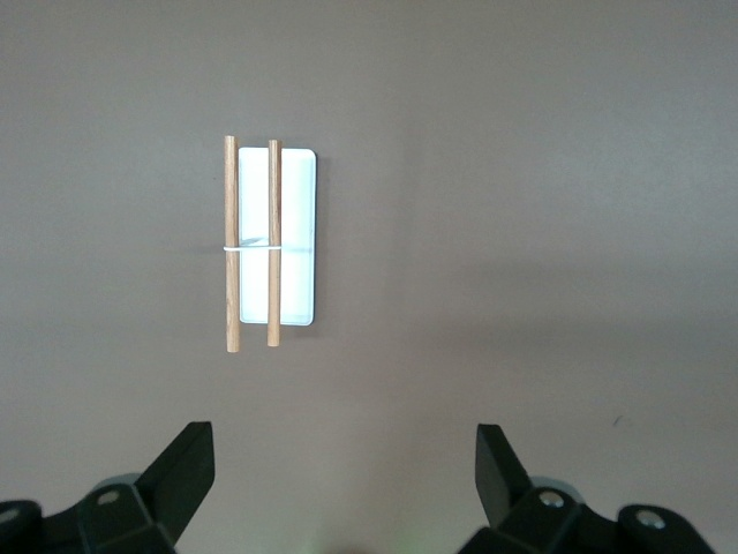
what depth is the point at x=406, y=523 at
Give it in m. 0.681 metres
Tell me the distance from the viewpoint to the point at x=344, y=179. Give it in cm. 60.5 centimetres
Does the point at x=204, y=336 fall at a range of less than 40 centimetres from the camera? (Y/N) N
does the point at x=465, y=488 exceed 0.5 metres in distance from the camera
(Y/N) Y
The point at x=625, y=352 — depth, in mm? 629 millimetres
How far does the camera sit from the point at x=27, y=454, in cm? 68.3 centimetres
